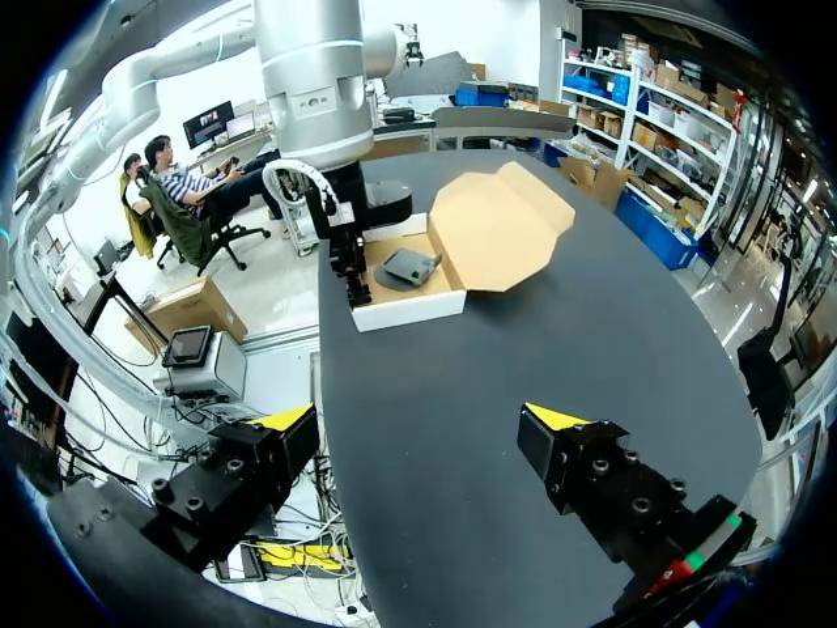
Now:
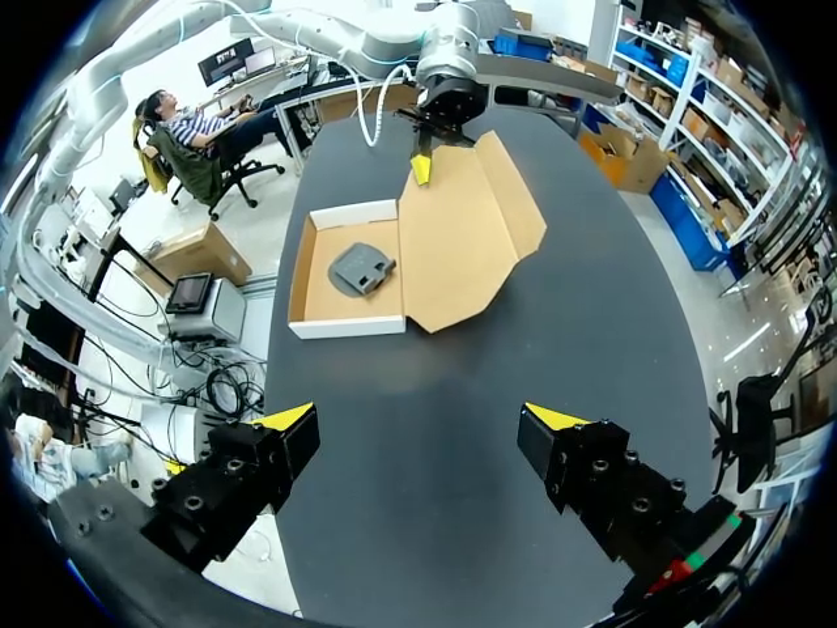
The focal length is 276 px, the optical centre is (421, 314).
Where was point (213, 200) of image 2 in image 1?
[203, 262]
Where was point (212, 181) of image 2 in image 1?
[202, 241]
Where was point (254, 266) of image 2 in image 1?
[249, 325]
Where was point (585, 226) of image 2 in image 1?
[577, 225]
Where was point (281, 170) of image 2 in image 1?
[267, 234]
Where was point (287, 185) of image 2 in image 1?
[274, 248]
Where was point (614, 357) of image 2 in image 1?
[633, 311]
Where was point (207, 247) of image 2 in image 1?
[204, 301]
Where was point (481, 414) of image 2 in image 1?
[550, 366]
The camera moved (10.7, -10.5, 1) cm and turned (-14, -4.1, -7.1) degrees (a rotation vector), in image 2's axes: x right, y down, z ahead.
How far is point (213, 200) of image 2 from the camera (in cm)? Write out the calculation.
Same point in image 1: (203, 262)
Lens distortion: too large to triangulate
Depth by eye ≈ 139.9 cm
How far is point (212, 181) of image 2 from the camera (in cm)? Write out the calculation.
Same point in image 1: (202, 241)
Lens distortion: too large to triangulate
Depth by eye ≈ 126.6 cm
